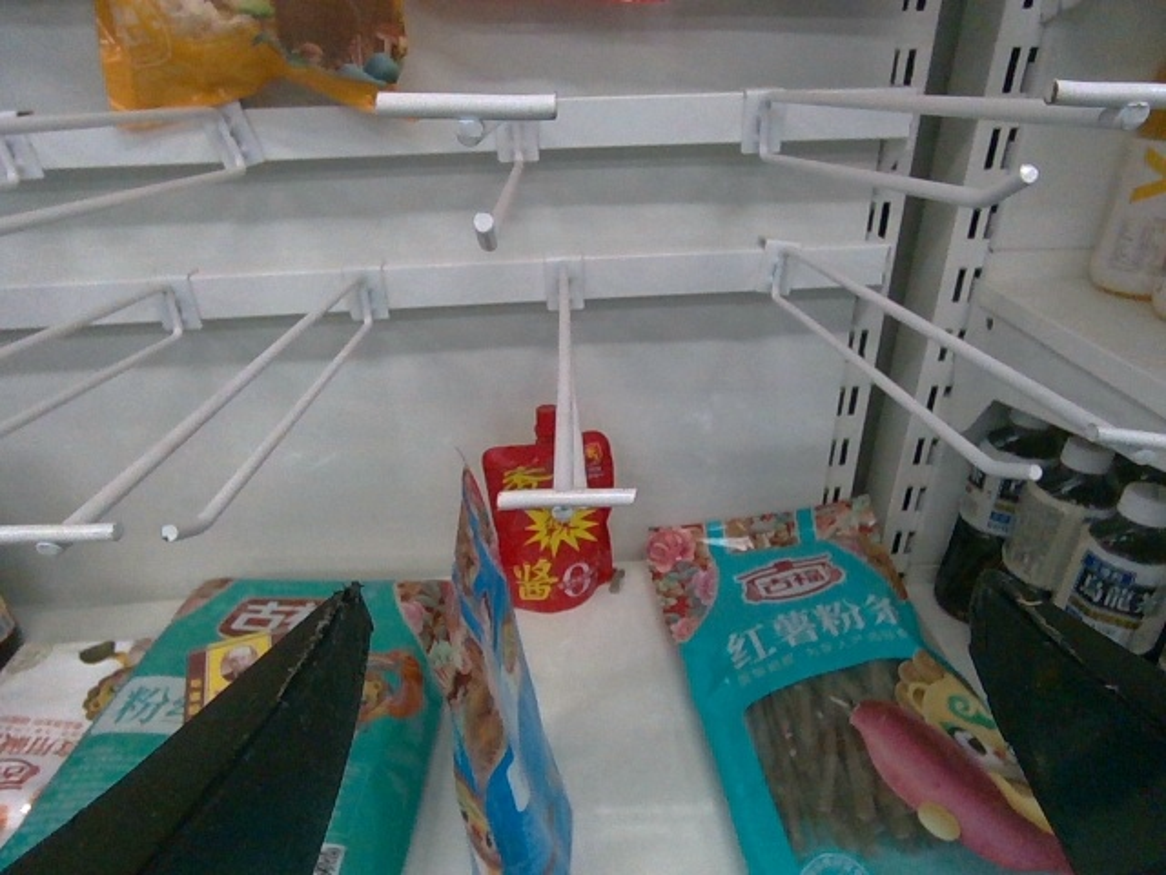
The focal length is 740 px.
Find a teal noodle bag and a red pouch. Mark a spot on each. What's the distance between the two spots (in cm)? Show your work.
Teal noodle bag: pixel (864, 764), depth ≈ 41.4 cm
Red pouch: pixel (556, 564), depth ≈ 57.5 cm
Difference across the image ≈ 20.5 cm
Depth difference = 57.5 − 41.4 = 16.1 cm
Distance = √(difference across the image² + depth difference²) = √(20.5² + 16.1²) = 26.1 cm
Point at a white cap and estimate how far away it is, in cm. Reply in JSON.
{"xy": [1083, 456], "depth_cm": 50.5}
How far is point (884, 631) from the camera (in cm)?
49.3
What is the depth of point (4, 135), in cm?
41.4
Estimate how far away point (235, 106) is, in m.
0.413
